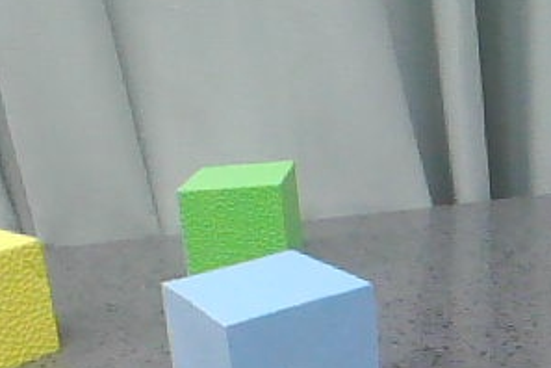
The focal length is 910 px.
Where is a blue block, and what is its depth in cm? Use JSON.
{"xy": [249, 324], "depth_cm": 30.6}
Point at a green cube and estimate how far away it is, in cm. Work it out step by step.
Pixel: (240, 209)
Edge pixels: (183, 222), (297, 208)
Size in the image = √((297 − 183)² + (222 − 208)²) = 115 px
Physical size ≈ 6.7 cm
Distance = focal length × physical size / size in the image = 910 × 6.7 / 115 = 53.0 cm
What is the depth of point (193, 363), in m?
0.338
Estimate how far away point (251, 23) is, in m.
0.633
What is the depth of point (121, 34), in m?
0.637
